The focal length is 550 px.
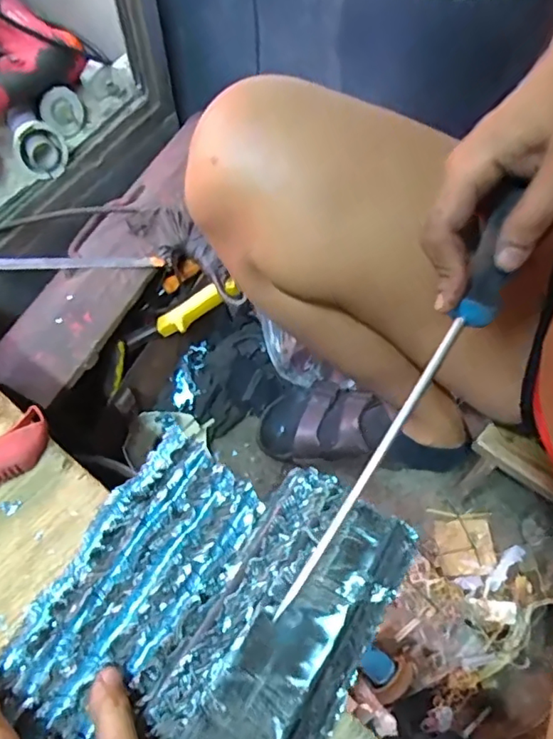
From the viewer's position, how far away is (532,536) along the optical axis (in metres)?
0.67

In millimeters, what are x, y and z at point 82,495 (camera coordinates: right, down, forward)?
(-130, 86, 346)

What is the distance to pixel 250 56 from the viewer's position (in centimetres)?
75.5

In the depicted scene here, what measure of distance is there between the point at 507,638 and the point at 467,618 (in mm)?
53

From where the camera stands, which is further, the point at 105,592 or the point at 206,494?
the point at 206,494

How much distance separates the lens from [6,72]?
688 mm

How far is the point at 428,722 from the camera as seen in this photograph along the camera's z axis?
0.54 m

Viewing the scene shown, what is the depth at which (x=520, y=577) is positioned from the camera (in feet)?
2.00

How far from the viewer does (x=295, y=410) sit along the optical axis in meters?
0.72

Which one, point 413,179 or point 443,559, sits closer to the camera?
point 413,179

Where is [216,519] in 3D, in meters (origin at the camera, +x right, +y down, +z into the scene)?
(-0.038, 0.094, 0.322)

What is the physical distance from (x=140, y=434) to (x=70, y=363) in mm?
139

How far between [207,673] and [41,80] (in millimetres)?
734

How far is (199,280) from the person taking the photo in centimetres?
75.0

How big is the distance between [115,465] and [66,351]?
140 mm

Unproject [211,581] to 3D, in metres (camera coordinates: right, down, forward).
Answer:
(-0.039, 0.126, 0.303)

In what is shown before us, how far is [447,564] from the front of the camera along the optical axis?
635 mm

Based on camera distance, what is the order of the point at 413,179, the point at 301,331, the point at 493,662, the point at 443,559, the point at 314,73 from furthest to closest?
the point at 314,73, the point at 443,559, the point at 493,662, the point at 301,331, the point at 413,179

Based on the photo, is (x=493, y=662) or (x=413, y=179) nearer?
(x=413, y=179)

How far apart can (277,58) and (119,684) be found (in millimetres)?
717

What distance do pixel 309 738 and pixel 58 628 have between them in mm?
149

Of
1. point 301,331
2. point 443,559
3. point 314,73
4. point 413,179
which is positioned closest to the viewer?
point 413,179

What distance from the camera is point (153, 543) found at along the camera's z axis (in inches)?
11.92
